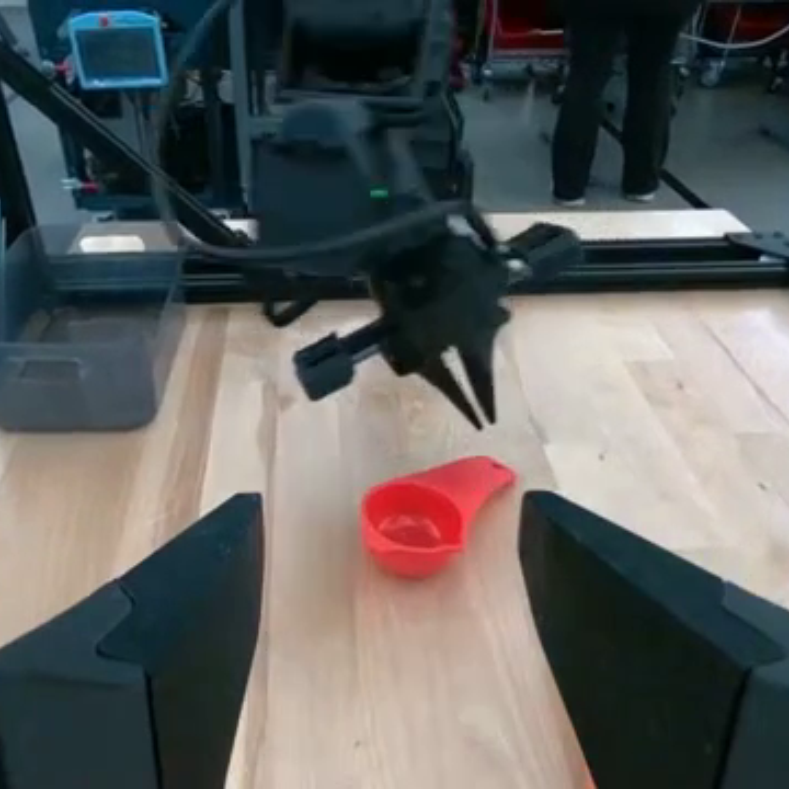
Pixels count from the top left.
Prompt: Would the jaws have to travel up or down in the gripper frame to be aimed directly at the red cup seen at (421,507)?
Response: Down.

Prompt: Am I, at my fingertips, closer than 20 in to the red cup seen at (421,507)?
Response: Yes.

